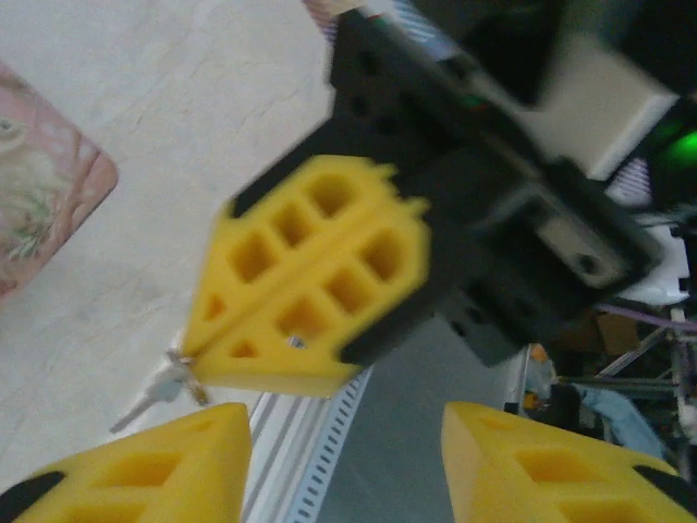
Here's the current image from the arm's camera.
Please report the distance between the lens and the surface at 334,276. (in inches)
3.8in
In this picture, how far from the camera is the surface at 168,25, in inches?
15.6in
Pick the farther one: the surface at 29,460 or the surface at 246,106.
The surface at 246,106
